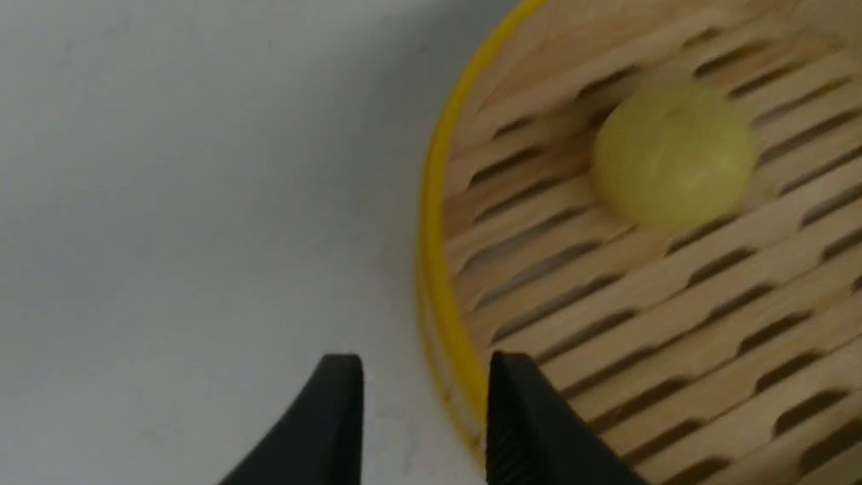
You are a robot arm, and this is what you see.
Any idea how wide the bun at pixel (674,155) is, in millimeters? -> That'd be about 56 mm.
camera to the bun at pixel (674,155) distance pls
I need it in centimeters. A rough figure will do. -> It's about 28 cm away.
